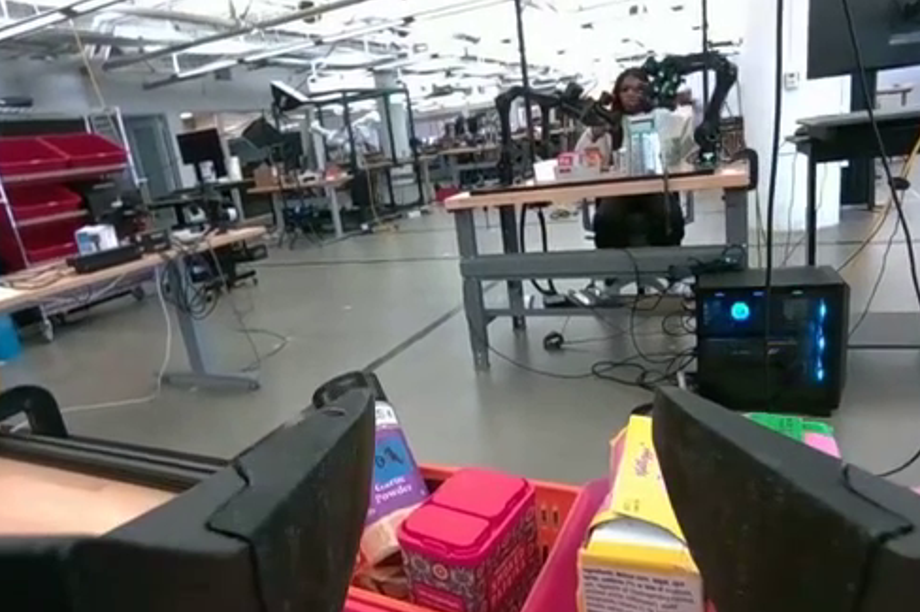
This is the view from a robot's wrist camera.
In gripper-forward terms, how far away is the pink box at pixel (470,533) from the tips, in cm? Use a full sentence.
The axial distance from the jaws to the pink box at pixel (470,533) is 12.2 cm.
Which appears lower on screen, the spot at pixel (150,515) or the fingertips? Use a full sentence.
In the photo, the spot at pixel (150,515) appears lower than the fingertips.
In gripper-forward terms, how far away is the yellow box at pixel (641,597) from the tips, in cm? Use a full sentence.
The axial distance from the jaws to the yellow box at pixel (641,597) is 5.0 cm.
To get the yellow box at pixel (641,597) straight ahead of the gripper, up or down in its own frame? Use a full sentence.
In the gripper frame, the vertical direction toward the yellow box at pixel (641,597) is down.
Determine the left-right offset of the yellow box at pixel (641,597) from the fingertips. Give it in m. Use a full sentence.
The arm's lateral step to align the jaws with the yellow box at pixel (641,597) is 0.048 m to the right.
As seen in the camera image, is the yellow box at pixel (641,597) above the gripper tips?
No.
